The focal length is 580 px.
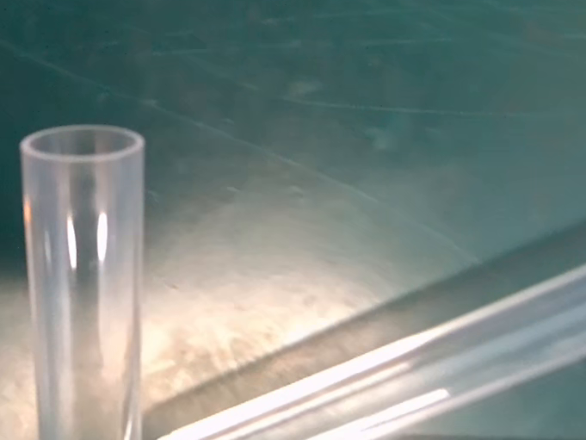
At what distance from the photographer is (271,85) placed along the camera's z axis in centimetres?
12.3

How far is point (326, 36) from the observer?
12.4 centimetres

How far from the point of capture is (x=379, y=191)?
0.140m

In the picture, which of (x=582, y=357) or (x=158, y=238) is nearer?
(x=158, y=238)

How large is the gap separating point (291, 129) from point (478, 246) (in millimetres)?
51

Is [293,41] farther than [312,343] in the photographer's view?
No

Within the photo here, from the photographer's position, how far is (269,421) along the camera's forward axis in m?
0.150

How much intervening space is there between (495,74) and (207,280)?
0.072 metres

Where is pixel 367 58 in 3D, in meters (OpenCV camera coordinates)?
(0.014, -0.031, 0.129)

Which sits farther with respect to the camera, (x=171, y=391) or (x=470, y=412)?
(x=470, y=412)

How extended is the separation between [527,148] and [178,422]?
0.313 ft

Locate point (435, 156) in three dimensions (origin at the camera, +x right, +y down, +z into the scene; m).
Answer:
(0.028, -0.014, 0.141)

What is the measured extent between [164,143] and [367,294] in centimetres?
5.7

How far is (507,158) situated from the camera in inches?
5.79

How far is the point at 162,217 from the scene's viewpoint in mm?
124

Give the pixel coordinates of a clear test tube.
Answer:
[83, 303]

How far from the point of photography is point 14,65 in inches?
4.05

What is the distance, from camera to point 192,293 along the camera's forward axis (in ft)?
0.435
